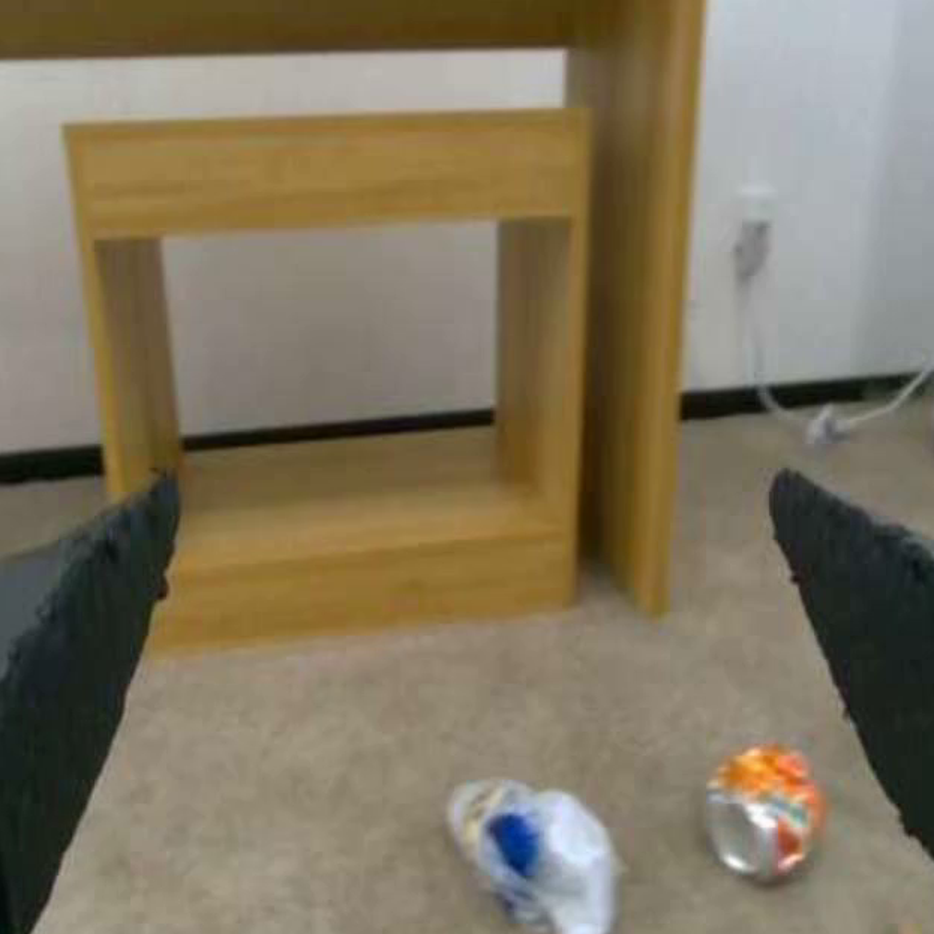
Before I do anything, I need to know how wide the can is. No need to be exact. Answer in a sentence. I'd estimate 10 centimeters.
